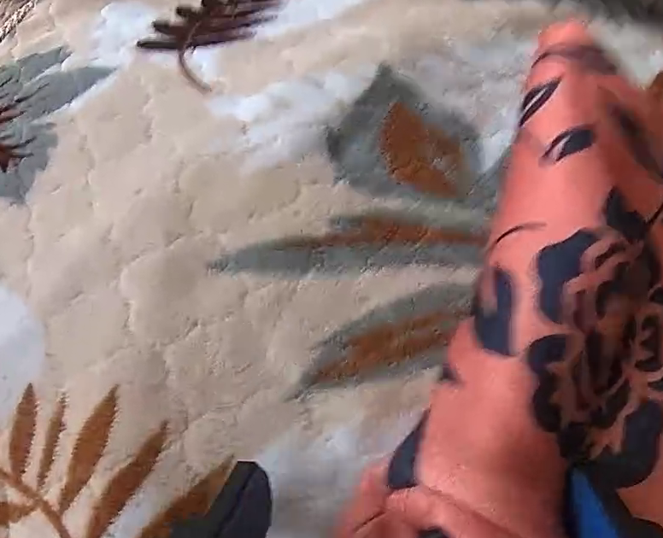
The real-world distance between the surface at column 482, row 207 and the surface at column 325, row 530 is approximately 0.13 meters.
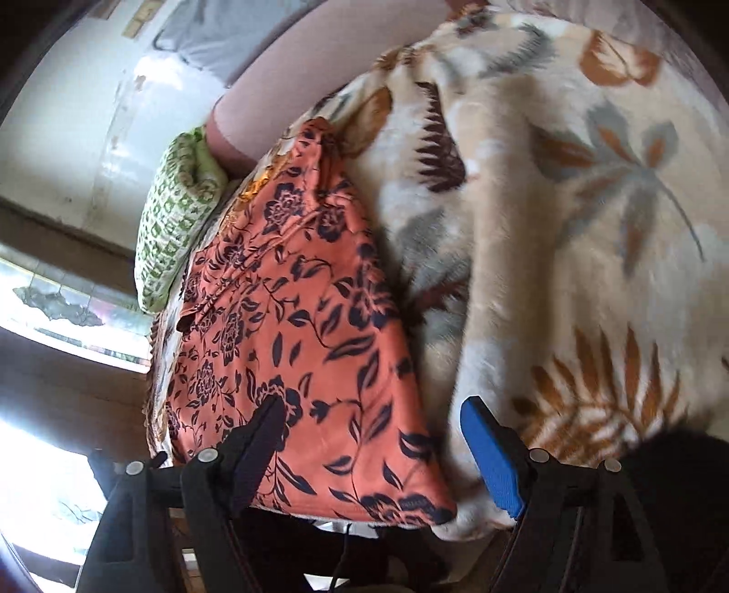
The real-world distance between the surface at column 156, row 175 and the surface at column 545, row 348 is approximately 1.00 meters.
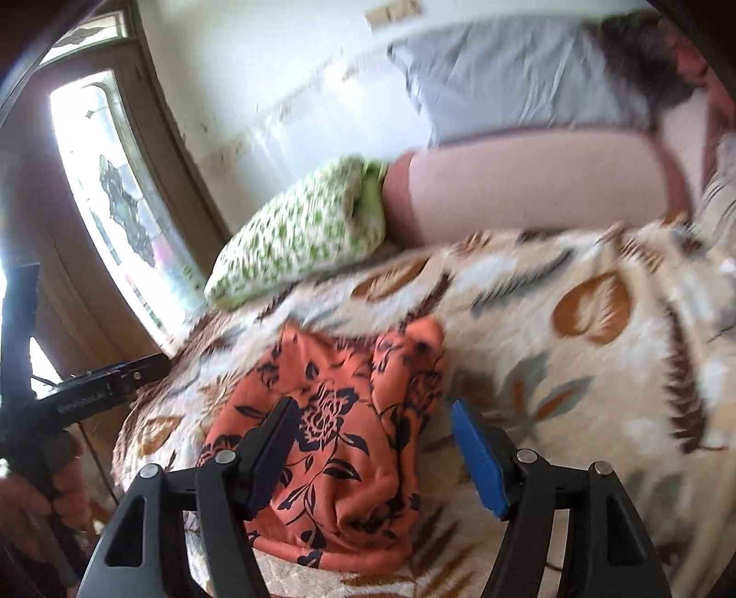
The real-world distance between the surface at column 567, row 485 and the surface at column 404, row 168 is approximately 0.75 meters.
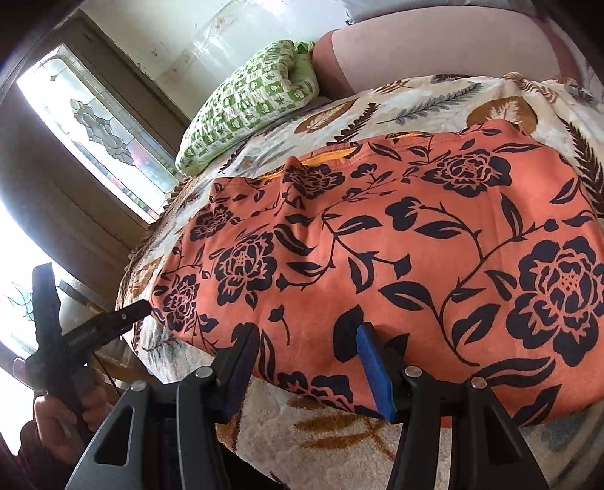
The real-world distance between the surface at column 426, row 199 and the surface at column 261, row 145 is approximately 0.49 meters.
